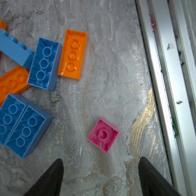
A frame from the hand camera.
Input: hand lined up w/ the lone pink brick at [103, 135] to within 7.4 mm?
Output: No.
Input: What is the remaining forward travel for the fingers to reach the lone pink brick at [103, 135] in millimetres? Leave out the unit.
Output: 53
